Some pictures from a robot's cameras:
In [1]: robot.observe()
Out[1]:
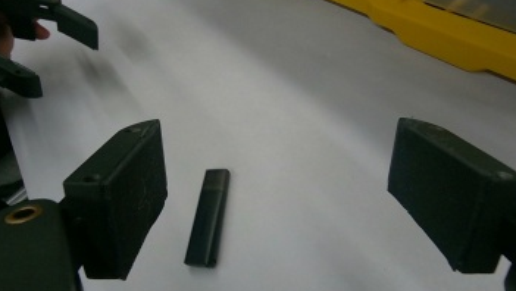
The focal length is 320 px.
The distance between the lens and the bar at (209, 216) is 189 mm.
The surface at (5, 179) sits 1233 mm from the camera.
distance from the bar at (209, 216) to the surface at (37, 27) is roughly 248 mm
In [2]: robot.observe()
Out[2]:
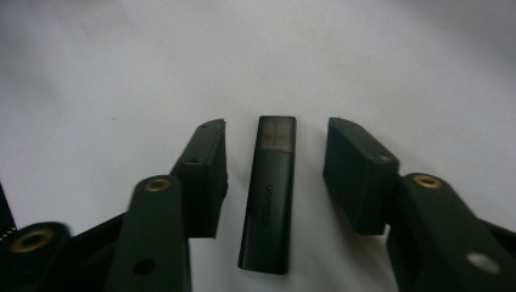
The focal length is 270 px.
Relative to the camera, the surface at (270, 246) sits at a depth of 94 mm.
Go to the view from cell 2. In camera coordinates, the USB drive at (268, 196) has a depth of 101 mm.
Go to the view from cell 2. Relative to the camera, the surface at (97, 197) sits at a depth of 126 mm.
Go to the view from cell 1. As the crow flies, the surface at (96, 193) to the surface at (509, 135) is 201 mm.
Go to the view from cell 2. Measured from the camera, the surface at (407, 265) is 64 mm away.
